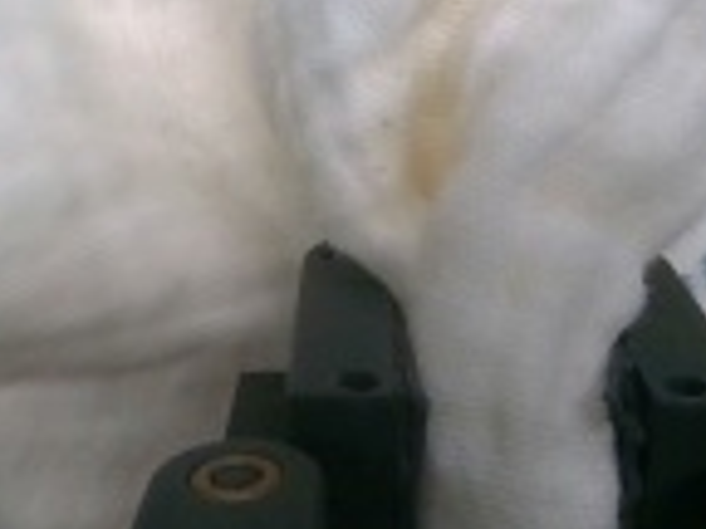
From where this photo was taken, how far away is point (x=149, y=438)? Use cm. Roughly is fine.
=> About 12 cm.
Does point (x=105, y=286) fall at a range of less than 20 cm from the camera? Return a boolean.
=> true
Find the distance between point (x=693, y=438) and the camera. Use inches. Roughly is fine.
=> About 3 in.
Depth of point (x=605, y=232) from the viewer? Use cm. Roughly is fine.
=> 9 cm, roughly.
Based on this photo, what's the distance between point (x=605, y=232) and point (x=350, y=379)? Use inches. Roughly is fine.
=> approx 1 in
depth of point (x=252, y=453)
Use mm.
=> It's roughly 79 mm from the lens.
